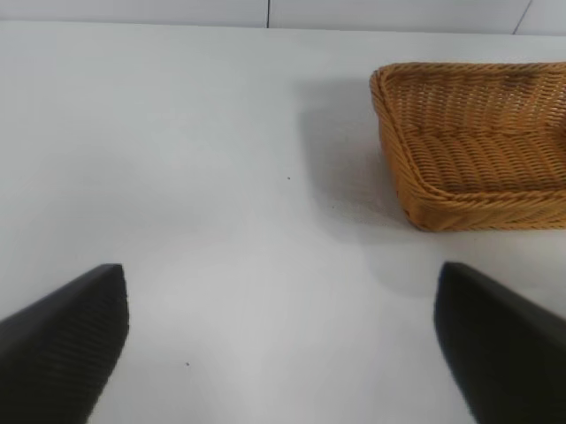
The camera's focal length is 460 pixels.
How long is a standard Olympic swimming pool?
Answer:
A standard Olympic swimming pool is 50 metres long.
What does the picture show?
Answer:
A brown woven basket sits on a plain white surface, with two dark gripper fingers at the bottom corners.
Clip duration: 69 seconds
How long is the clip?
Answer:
69 seconds
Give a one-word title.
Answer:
Basket
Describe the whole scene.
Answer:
A smooth white surface fills most of the view and is largely bare. A brown woven basket is at the upper right, cut off by the edge of the photo. Two dark, blurry gripper fingers reach in from the lower left and lower right.
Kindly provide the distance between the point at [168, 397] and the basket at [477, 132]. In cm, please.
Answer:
about 43.2 cm
